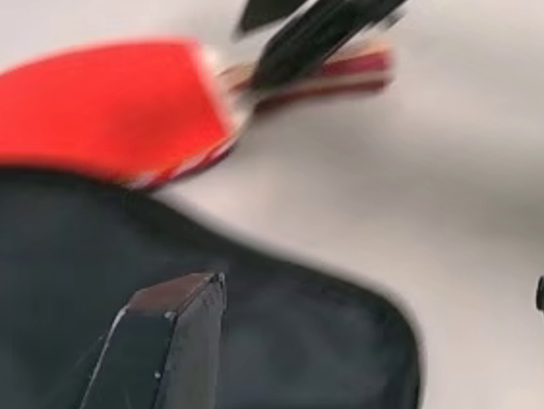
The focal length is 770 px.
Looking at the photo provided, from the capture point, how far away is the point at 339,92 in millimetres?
479

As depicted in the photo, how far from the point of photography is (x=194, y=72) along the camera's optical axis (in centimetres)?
47.1

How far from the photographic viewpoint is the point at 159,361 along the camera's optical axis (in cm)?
7.1

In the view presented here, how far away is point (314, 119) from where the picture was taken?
1.498ft

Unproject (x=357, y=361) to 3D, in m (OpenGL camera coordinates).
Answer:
(0.032, -0.060, -0.288)

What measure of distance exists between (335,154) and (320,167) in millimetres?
15

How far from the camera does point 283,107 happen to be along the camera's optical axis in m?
0.468

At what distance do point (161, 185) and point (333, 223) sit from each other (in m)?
0.094

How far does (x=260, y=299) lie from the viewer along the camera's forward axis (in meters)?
0.317

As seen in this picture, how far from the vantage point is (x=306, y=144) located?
1.432ft

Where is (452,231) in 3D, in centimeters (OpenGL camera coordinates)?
(8.8, -1.3, -37.0)

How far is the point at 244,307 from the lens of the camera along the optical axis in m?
0.314

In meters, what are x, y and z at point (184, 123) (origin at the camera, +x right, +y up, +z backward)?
(-0.047, 0.044, -0.428)

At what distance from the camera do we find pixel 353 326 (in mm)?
301

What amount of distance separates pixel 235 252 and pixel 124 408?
27.3cm

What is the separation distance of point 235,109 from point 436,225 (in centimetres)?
13.7
